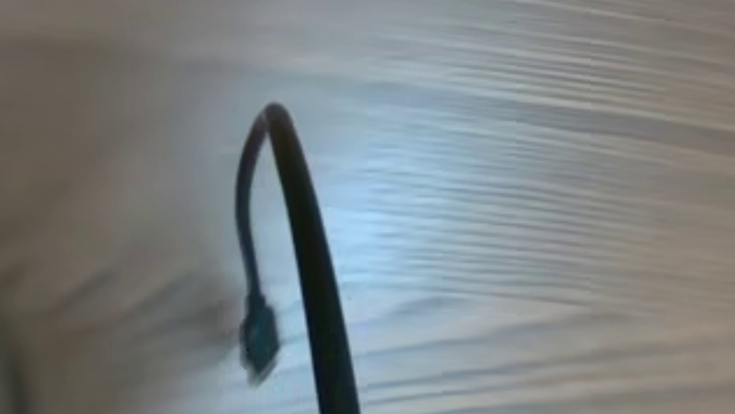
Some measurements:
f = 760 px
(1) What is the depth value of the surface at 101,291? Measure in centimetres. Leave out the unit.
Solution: 30.9
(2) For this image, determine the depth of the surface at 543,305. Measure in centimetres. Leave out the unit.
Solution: 35.1
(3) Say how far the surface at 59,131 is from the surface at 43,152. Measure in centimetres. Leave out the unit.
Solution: 1.1
